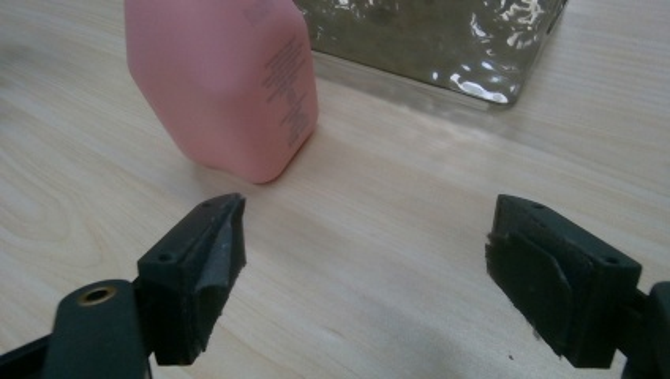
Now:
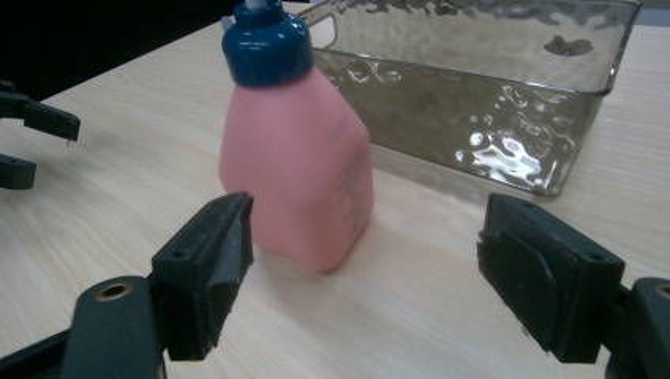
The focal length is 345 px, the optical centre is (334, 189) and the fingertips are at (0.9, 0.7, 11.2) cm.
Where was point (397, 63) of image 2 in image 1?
out of view
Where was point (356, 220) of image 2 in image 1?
[295, 126]
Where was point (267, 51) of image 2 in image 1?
out of view
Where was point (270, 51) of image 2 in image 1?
out of view
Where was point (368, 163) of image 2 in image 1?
[307, 59]
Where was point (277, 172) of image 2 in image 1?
[189, 59]
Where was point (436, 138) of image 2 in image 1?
[391, 45]
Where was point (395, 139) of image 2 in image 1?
[346, 48]
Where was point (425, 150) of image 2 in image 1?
[378, 59]
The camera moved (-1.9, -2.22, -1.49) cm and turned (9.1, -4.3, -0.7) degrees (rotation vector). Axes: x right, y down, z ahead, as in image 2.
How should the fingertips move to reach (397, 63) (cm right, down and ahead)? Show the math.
Match in image 1: out of view, so can't triangulate
Depth ~ 22.3 cm
Right of the camera = (x - centre x) * depth / focal length = (397 - 334) * 22.3 / 345 = 4.1 cm
Down from the camera = (y - centre y) * depth / focal length = (63 - 189) * 22.3 / 345 = -8.1 cm
From the fingertips = (right, down, depth) - fingertips = (4.1, -8.1, 22.3) - (0.9, 0.7, 11.2) = (3.2, -8.8, 11.1) cm
If I closed now, would that point be between the fingertips? no
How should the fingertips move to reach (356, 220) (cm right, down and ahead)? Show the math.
Match in image 1: (295, 126)
Lens distortion: small
Corrected for the turn = (295, 126) rotated by (-9.1, 4.3, 0.7) degrees = (322, 181)
Parallax in y = 181 - 220 = -39 px
Pixels from centre = 181 - 189 = -8 px
Depth = (focal length * move down - pixels from centre * move ahead) / parallax = (345 * (-2.22) - (-8) * (-1.49)) / (-39) = (-765.9 - 11.92) / (-39) = -777.82 / (-39) = 19.9 cm
Right of the camera = (x - centre x) * depth / focal length = (356 - 334) * 19.9 / 345 = 1.3 cm
Down from the camera = (y - centre y) * depth / focal length = (220 - 189) * 19.9 / 345 = 1.8 cm
From the fingertips = (right, down, depth) - fingertips = (1.3, 1.8, 19.9) - (0.9, 0.7, 11.2) = (0.4, 1.1, 8.7) cm
If I closed now, would that point be between the fingertips? no
